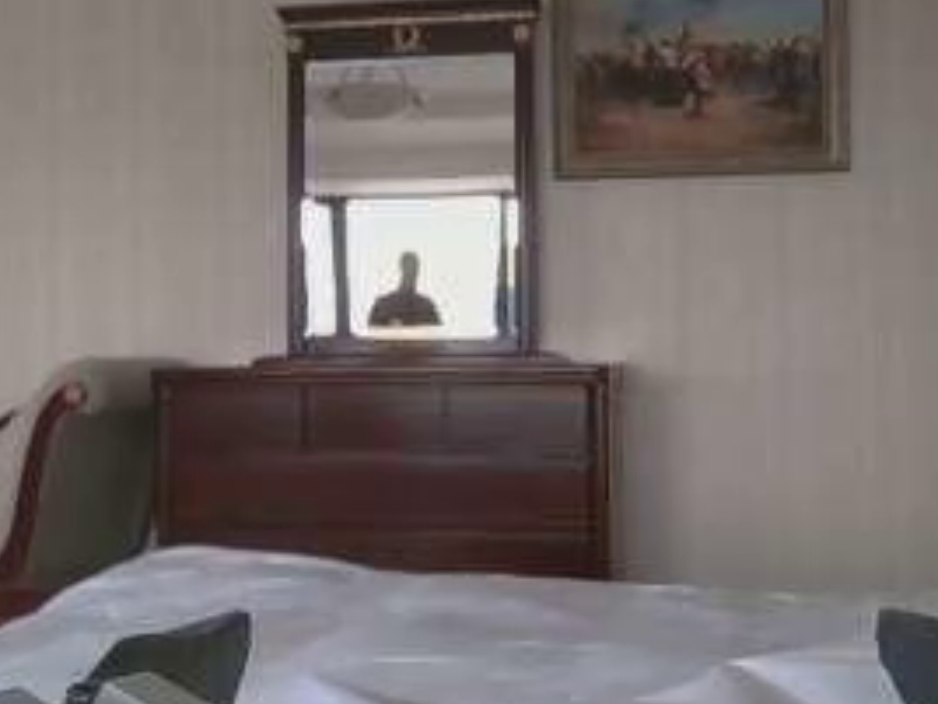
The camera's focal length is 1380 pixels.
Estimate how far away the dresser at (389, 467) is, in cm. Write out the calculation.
Physical size ≈ 115.6 cm
Opposite edges: (159, 467), (614, 467)
Size in pixels = 614 - 159 = 455 px
Depth = focal length × physical size / size in pixels = 1380 × 115.6 / 455 = 350.6 cm
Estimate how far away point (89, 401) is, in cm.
329.7
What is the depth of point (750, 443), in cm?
375.8
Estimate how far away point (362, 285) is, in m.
3.894
